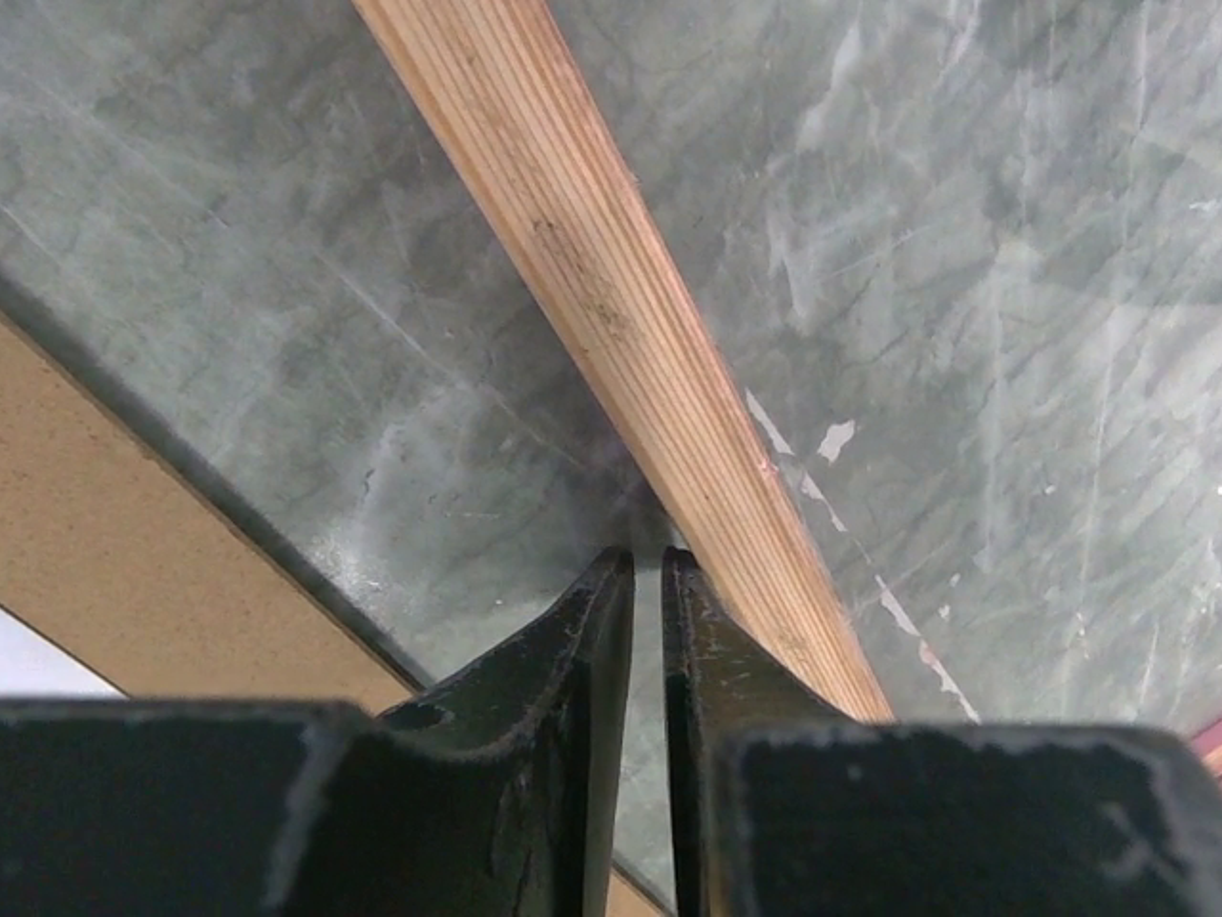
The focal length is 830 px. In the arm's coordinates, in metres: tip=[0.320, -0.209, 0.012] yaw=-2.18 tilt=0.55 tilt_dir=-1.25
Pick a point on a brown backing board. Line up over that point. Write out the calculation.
Brown backing board: at (23, 491)
Going straight down, the gripper lands at: (639, 552)
Gap right in the image: about -0.087 m
Gap up in the image: about 0.030 m
Image right, in the arm's axes = (cos(yaw), sin(yaw)) = (cos(-2.18), sin(-2.18)) = (-0.572, -0.820)
Image up, in the arm's axes = (-sin(yaw), cos(yaw)) = (0.820, -0.572)
Move = gap right * image right + gap up * image up = -0.087 * (-0.572, -0.820) + 0.030 * (0.820, -0.572) = (0.074, 0.054) m
Target = tip + move = (0.320, -0.209) + (0.074, 0.054) = (0.394, -0.155) m
Distance to move = sqrt(0.074^2 + 0.054^2) = 0.092 m
Lined up already (within 0.02 m)? 0.092 >= 0.02, so no
